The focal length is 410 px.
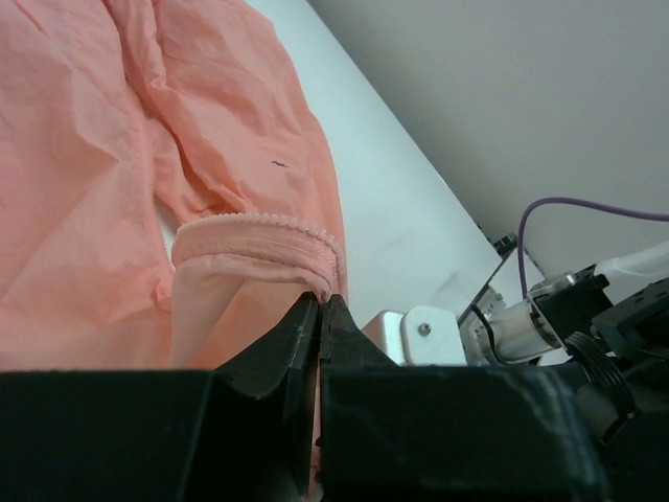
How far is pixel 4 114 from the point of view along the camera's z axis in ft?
0.826

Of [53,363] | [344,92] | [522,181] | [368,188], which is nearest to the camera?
[53,363]

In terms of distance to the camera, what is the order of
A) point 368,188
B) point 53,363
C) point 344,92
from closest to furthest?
point 53,363 → point 368,188 → point 344,92

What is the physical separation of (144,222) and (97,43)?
0.552 ft

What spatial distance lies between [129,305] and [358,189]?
33.2 cm

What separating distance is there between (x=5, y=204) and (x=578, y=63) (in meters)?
0.744

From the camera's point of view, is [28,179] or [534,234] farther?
[534,234]

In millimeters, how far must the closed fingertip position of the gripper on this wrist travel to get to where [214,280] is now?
38

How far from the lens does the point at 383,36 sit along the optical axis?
788mm

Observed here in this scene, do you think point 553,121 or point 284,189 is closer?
point 284,189

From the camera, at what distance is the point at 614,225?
0.677 m

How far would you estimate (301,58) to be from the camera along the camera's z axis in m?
0.616

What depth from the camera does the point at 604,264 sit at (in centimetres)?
40.5

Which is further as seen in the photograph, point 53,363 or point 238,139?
point 238,139

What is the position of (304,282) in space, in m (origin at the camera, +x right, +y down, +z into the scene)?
(-0.011, 0.008, 0.132)

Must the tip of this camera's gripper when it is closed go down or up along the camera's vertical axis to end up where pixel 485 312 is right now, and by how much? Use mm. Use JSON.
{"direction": "down", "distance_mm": 56}

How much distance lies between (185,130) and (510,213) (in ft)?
2.035

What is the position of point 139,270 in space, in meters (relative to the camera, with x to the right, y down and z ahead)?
(-0.134, 0.009, 0.274)

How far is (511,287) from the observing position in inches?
26.20

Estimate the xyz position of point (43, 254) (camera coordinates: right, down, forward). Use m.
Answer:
(-0.165, -0.001, 0.227)

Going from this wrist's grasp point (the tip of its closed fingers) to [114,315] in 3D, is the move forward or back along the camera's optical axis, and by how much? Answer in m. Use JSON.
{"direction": "forward", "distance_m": 0.105}

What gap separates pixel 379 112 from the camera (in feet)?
2.286

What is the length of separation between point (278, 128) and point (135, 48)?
0.488ft

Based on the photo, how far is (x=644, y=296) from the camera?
238 mm

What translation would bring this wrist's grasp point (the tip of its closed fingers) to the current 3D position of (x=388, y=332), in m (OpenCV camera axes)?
(0.028, 0.017, 0.029)

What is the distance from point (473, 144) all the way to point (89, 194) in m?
0.675

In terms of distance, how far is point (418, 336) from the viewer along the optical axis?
0.592 ft
